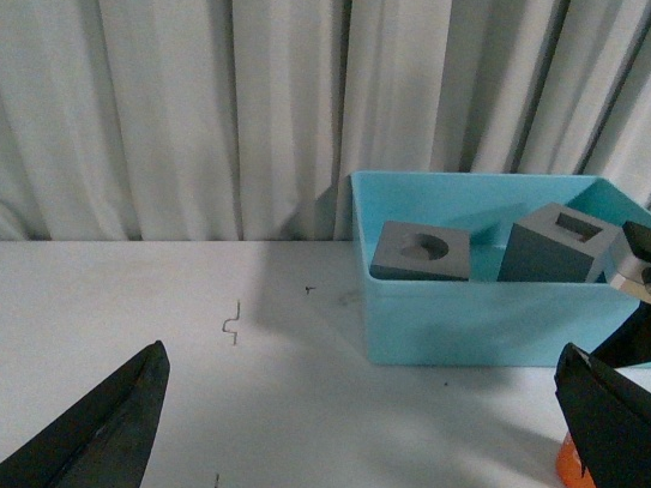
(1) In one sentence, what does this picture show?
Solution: The picture shows a robot gripper's view of a pale table with an open bin of grey blocks on it, in front of hanging curtains.
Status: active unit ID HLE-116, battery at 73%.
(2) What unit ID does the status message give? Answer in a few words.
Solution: HLE-116
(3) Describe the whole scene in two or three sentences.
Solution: A light blue open container holding grey blocks with recesses in them stands on a pale tabletop. Pale curtains hang behind the table, and dark gripper fingers reach in from the lower corners. Part of an orange object shows near the right-hand finger.
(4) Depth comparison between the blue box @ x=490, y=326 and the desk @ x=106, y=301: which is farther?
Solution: the desk
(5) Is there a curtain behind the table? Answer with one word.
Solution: Yes
